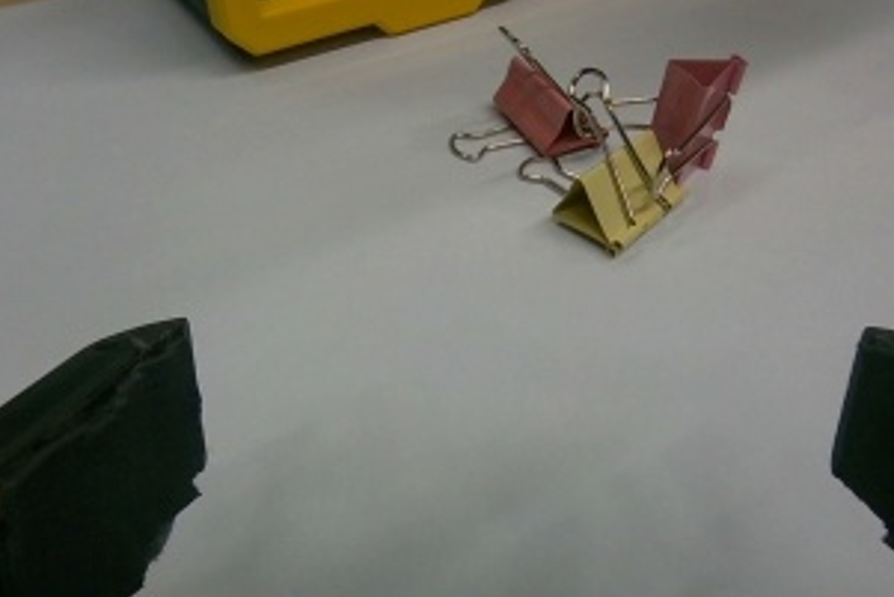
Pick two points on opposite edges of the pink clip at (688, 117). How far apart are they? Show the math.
Physical size ≈ 3.7 cm
Endpoints: (671, 170), (708, 61)
Apparent size = sqrt((708 - 671)^2 + (170 - 61)^2) = 115 px
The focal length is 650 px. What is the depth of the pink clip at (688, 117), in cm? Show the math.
Depth = focal length * physical size / apparent size = 650 * 3.7 / 115 = 20.9 cm
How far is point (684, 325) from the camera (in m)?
0.191
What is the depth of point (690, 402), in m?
0.173
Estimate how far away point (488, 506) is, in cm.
15.1
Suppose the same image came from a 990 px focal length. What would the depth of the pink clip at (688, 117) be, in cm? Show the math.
Depth = focal length * physical size / apparent size = 990 * 3.7 / 115 = 31.9 cm
